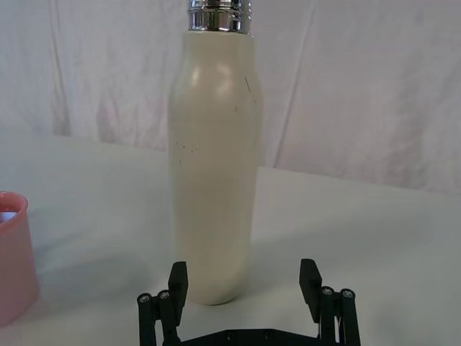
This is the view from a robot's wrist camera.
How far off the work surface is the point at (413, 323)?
0.0 cm
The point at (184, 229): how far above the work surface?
7.6 cm
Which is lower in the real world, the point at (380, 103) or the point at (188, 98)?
the point at (380, 103)
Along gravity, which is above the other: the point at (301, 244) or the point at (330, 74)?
the point at (330, 74)
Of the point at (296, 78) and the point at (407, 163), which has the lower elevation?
the point at (407, 163)
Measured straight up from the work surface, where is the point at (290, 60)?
18.8 cm
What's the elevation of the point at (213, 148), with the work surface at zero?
13.9 cm
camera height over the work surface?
19.1 cm
